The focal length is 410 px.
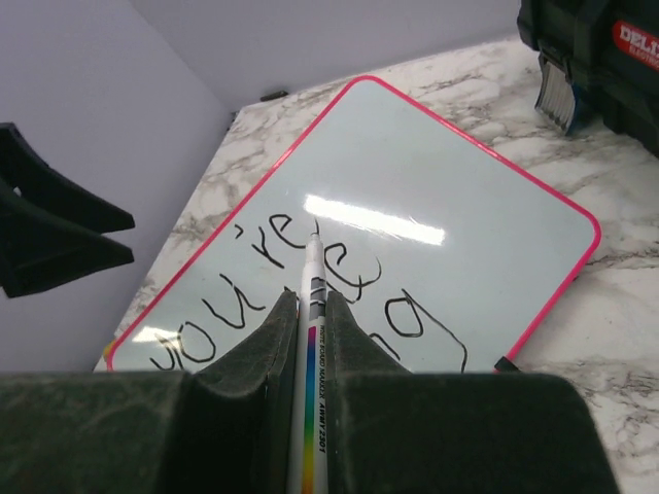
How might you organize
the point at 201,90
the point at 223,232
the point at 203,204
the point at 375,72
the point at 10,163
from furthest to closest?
the point at 201,90 → the point at 203,204 → the point at 375,72 → the point at 223,232 → the point at 10,163

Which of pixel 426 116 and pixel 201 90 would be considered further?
pixel 201 90

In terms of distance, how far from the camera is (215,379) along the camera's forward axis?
76 mm

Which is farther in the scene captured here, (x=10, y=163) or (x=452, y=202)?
(x=452, y=202)

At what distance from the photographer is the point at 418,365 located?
14.32 inches

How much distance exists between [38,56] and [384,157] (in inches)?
26.05

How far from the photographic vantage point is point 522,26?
0.452m

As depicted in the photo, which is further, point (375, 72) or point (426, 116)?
point (375, 72)

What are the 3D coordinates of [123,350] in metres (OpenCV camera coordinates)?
(-0.211, 0.102, 0.404)

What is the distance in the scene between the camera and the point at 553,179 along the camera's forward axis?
455 millimetres

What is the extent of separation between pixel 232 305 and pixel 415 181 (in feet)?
0.724

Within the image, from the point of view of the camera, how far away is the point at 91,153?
2.471ft

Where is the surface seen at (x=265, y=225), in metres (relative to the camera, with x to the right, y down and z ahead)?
(-0.069, -0.024, 0.417)

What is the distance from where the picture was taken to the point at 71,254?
0.986 feet

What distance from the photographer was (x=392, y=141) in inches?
16.55

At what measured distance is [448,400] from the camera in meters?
0.036

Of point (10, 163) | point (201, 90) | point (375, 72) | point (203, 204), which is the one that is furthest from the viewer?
point (201, 90)

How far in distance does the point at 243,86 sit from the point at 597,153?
74.6cm

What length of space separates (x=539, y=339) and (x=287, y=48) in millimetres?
693

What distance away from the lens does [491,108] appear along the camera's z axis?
0.561 meters

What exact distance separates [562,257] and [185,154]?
80.7cm

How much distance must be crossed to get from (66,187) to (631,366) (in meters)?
0.495

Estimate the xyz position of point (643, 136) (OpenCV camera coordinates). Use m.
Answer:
(0.316, -0.115, 0.407)
